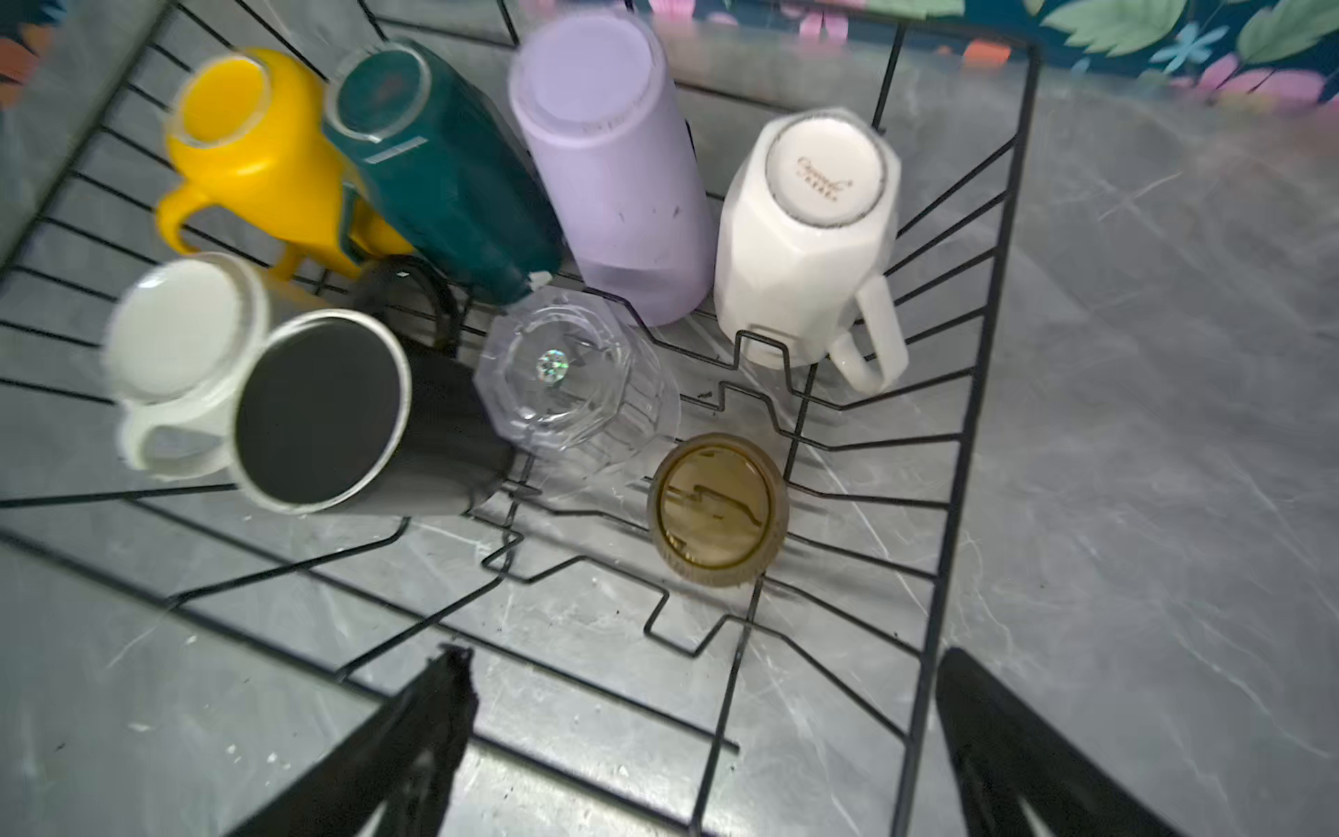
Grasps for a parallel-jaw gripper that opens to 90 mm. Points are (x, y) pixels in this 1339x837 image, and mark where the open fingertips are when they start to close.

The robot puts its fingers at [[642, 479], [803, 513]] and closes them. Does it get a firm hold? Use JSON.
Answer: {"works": true}

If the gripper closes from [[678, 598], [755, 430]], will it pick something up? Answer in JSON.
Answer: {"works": true}

